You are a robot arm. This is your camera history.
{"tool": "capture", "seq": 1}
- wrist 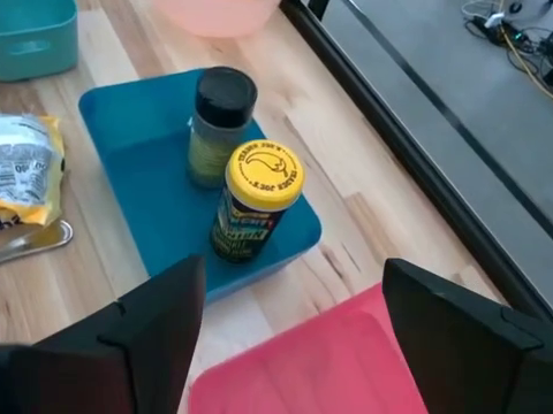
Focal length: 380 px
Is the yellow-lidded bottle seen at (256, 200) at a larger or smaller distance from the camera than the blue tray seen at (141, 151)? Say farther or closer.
closer

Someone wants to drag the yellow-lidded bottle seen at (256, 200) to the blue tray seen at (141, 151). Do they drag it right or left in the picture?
left

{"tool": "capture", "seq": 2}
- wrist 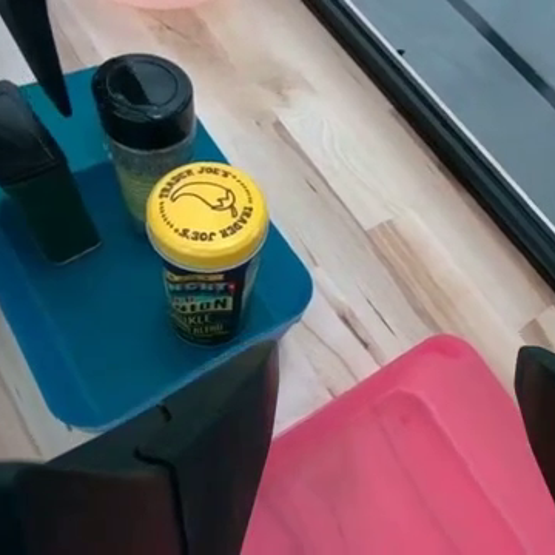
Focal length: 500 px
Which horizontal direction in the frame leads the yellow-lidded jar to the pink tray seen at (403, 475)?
right

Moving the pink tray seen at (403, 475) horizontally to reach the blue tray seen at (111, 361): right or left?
left

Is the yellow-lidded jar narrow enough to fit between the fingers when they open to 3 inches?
yes

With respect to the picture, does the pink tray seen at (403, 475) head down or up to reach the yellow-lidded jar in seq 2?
up

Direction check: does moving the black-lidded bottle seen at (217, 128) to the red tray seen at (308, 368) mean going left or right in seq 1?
right

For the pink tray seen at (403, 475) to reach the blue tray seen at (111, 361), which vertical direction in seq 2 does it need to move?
up

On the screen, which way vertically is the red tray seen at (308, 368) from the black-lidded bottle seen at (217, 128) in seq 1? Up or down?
down

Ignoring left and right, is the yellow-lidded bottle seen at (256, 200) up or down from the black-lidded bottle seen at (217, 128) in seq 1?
down

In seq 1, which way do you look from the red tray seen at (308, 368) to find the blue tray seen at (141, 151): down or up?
up

